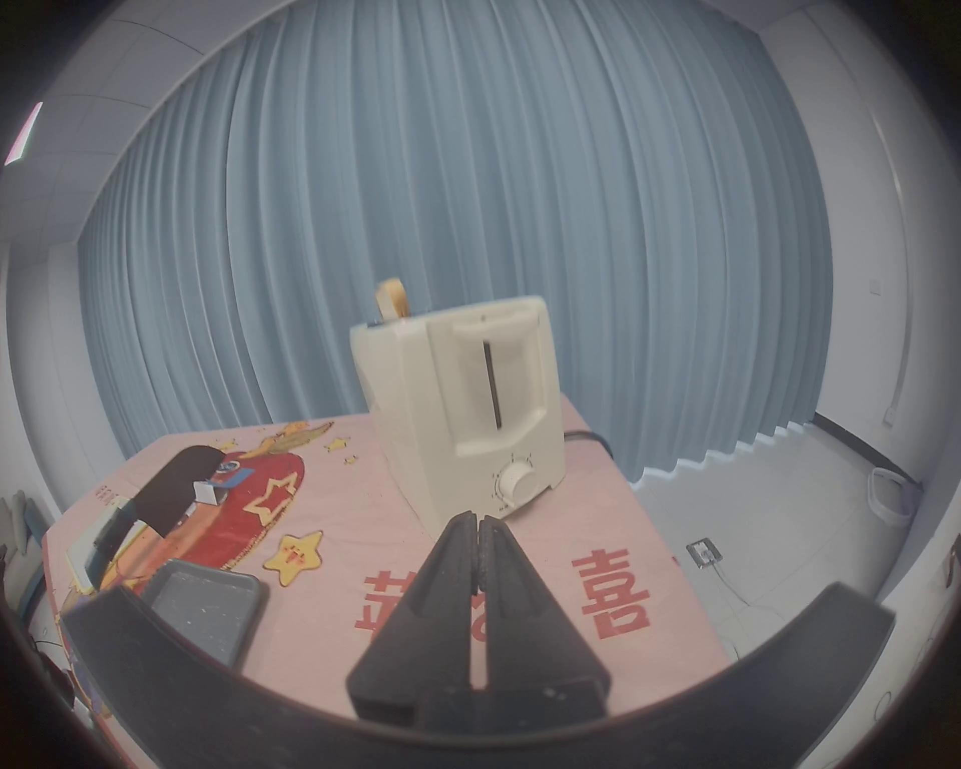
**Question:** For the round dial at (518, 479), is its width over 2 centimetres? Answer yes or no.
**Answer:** Yes

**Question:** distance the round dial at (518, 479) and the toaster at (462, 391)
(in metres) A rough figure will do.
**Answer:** 0.07 metres

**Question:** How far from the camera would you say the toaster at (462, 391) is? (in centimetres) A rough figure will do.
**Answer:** 15 centimetres

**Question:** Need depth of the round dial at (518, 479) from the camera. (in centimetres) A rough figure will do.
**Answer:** 17 centimetres

